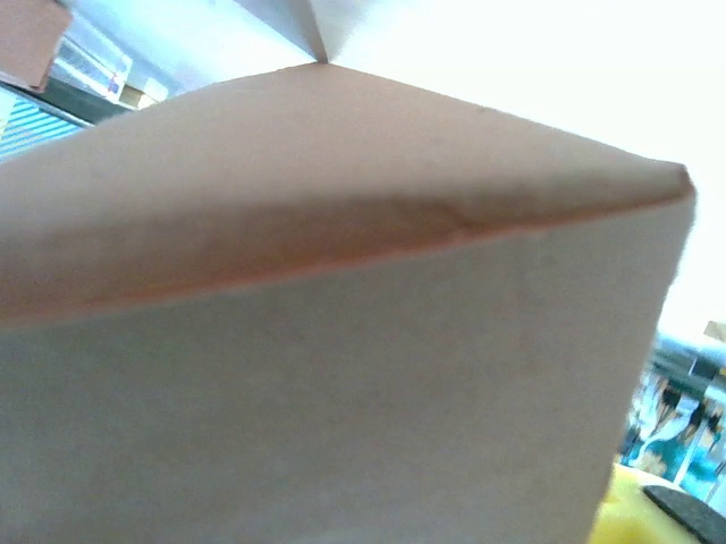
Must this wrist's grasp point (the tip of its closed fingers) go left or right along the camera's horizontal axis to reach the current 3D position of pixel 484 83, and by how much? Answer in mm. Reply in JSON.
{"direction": "right", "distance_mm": 33}

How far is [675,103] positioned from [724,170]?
3.4 cm

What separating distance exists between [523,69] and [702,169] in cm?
5.8

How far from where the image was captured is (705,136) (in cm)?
10.3

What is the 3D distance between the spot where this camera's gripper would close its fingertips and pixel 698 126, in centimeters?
10.2

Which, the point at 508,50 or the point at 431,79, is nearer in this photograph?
the point at 508,50

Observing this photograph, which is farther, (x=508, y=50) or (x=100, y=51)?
(x=100, y=51)

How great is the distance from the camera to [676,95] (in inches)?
3.64

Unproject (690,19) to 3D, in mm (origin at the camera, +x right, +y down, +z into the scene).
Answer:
(54, -41, 72)

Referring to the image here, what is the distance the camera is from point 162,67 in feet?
0.847

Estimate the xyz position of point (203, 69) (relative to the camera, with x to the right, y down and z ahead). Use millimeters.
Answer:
(-78, -104, 225)

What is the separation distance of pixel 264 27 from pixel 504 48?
0.268ft

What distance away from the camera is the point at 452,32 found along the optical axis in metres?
0.103

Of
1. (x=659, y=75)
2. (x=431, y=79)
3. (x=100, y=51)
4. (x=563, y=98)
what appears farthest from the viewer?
(x=100, y=51)

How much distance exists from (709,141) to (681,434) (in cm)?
394.6

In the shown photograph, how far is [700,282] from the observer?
234 millimetres

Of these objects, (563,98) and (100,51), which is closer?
(563,98)

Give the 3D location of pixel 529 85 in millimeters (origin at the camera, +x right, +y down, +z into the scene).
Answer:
(44, -48, 112)

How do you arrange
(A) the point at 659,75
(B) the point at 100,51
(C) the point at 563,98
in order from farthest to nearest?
(B) the point at 100,51, (C) the point at 563,98, (A) the point at 659,75

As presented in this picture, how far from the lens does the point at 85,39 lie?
0.267m

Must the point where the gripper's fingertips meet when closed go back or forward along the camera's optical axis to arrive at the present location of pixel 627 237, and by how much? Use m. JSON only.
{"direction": "back", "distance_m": 0.042}

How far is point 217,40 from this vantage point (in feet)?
0.568

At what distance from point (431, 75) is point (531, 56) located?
0.035m

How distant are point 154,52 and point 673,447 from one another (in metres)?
4.046

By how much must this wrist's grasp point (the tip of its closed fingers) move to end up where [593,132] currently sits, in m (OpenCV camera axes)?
(0.064, -0.074, 0.030)

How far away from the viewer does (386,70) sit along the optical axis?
0.455 ft

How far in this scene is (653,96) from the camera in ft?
0.314
